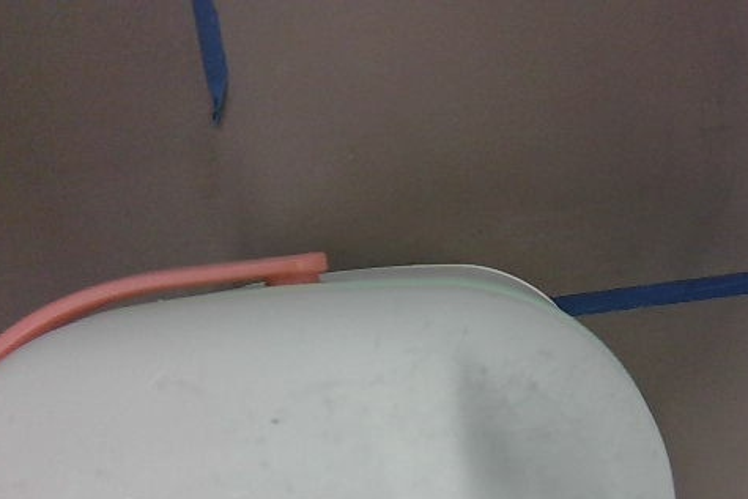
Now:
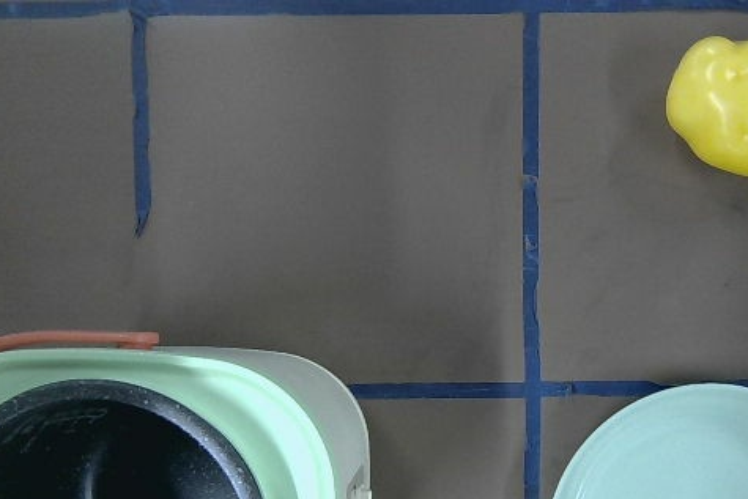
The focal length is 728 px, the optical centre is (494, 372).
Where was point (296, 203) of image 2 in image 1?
[437, 45]
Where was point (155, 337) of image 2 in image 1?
[321, 261]
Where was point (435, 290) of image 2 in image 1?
[648, 150]
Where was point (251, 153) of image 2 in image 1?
out of view
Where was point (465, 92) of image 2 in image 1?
out of view
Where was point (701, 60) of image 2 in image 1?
out of view
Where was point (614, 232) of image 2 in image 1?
out of view
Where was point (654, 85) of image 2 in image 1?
out of view
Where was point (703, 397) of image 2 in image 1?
out of view
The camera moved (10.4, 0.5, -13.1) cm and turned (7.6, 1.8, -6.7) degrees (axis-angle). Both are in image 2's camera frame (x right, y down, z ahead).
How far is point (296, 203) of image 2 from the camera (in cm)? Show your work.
In image 1: (437, 45)
Lens distortion: small
With the camera's turn undone = (437, 45) rotated by (-7.6, -1.8, 6.7) degrees = (449, 149)
Parallax in x = 449 − 296 = 153 px
Pixels from centre = 449 − 494 = -45 px
Depth = (focal length × move right − pixels from centre × move ahead) ÷ parallax = (728 × 10.4 − (-45) × (-13.1)) ÷ 153 = (7571.2 − 589.5) ÷ 153 = 6981.7 ÷ 153 = 45.6 cm
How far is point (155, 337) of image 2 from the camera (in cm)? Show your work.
In image 1: (321, 261)
Lens distortion: small
With the camera's turn undone = (321, 261) rotated by (-7.6, -1.8, 6.7) degrees = (308, 337)
Parallax in x = 308 − 155 = 153 px
Pixels from centre = 308 − 494 = -186 px
Depth = (focal length × move right − pixels from centre × move ahead) ÷ parallax = (728 × 10.4 − (-186) × (-13.1)) ÷ 153 = (7571.2 − 2436.6) ÷ 153 = 5134.6 ÷ 153 = 33.6 cm
